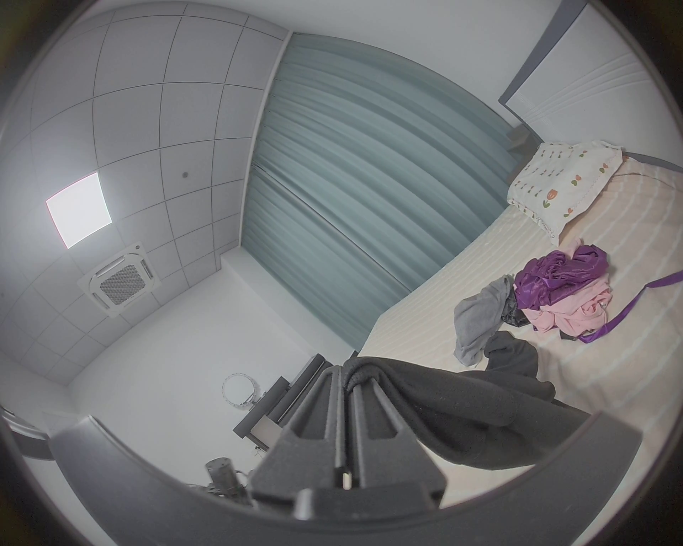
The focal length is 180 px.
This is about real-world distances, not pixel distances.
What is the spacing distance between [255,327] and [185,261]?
5.082 ft

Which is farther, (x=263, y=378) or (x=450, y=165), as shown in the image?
(x=263, y=378)

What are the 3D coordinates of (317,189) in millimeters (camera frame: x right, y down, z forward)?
(-251, -891, 1862)

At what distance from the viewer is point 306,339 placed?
9.203ft

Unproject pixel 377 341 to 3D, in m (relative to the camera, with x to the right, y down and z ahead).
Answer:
(0.287, 0.531, 1.382)

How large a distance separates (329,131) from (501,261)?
1.727m

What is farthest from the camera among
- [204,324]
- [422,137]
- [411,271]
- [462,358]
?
[204,324]

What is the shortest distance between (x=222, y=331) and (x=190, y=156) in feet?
8.224

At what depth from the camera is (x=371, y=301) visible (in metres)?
2.274

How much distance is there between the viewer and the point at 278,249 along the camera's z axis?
106.93 inches

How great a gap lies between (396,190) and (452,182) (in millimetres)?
470

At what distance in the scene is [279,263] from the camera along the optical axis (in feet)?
9.467

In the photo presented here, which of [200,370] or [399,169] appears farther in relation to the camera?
[200,370]

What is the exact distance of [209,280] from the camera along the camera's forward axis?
9.697 ft

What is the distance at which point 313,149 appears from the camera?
1.637 m

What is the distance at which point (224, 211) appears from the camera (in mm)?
2363

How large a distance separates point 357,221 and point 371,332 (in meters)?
1.098

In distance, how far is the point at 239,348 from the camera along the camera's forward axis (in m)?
2.574

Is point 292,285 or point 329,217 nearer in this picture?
point 329,217

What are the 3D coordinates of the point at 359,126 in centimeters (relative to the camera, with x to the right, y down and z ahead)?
(16.0, -126.8, 132.7)

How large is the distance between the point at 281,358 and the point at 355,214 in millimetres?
2467

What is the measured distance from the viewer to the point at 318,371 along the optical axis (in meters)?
2.494

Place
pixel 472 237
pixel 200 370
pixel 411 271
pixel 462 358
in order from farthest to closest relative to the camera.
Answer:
pixel 200 370 → pixel 411 271 → pixel 472 237 → pixel 462 358
